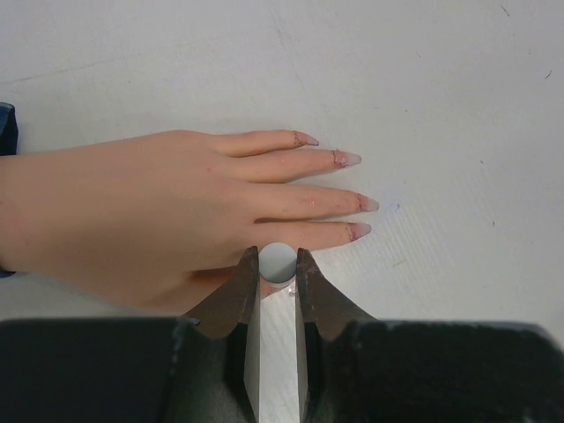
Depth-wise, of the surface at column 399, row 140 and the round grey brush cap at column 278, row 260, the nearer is the round grey brush cap at column 278, row 260.
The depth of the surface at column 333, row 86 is 23.0 cm.
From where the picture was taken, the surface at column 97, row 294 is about 14.7 cm away.
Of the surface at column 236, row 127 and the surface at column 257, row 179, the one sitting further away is the surface at column 236, row 127.
